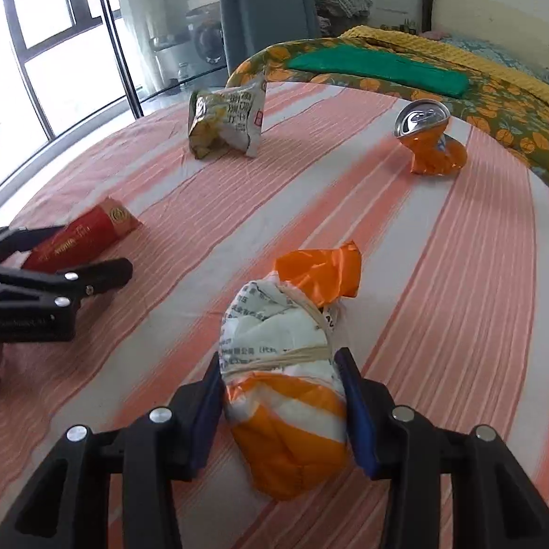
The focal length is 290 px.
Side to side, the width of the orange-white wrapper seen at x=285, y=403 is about 4.1 cm.
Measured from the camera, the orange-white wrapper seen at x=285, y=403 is 8.7 cm away.
